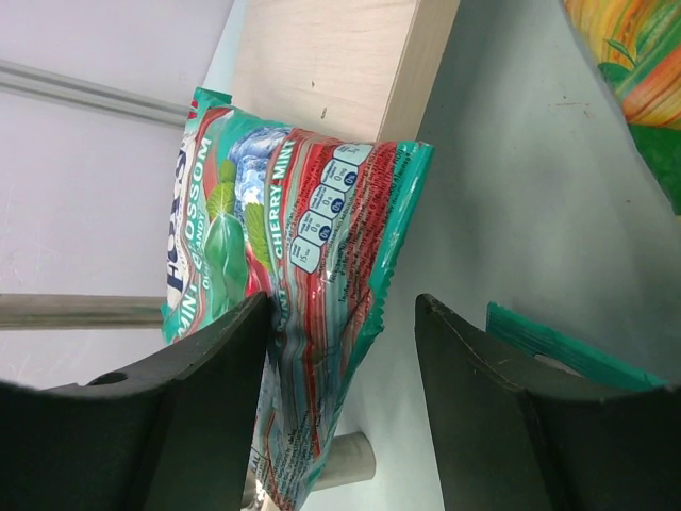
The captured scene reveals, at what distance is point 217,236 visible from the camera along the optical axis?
0.17 m

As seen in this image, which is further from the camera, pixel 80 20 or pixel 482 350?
pixel 80 20

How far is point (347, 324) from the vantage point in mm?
124

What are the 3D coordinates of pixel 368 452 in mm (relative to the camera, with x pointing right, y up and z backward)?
(13, -106, -224)

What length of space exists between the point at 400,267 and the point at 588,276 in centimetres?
9.6

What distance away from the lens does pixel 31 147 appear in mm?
571

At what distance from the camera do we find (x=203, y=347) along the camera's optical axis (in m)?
0.10

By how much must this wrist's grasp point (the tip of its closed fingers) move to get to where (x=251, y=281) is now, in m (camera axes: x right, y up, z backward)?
(-0.033, 0.008, -0.004)

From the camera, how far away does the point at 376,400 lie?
0.23 m

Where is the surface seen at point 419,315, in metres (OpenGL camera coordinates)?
(0.026, -0.020, -0.144)

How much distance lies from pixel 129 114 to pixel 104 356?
1.243 ft

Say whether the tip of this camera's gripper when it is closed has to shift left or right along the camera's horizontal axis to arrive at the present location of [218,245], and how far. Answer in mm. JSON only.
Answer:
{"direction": "left", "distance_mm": 50}

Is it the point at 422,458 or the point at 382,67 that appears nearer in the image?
the point at 382,67

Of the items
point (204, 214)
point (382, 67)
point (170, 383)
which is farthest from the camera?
point (204, 214)

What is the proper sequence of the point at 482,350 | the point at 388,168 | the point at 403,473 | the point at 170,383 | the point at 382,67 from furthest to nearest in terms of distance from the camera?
the point at 403,473
the point at 382,67
the point at 388,168
the point at 482,350
the point at 170,383

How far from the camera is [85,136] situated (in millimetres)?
617

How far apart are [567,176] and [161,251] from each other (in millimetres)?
582

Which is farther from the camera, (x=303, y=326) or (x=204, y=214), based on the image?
(x=204, y=214)

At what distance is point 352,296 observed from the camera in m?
0.12

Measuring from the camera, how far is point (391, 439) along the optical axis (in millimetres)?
212

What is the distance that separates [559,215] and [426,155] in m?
0.06

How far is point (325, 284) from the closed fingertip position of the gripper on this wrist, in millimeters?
28

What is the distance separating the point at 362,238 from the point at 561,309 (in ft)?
0.25

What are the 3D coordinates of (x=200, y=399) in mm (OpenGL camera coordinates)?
(-28, -28, -80)

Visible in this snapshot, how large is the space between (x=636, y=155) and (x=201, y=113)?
172 millimetres

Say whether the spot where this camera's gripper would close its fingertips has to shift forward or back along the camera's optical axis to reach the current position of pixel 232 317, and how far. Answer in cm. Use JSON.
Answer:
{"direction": "back", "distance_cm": 3.2}

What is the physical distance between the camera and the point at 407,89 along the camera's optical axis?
0.14 metres
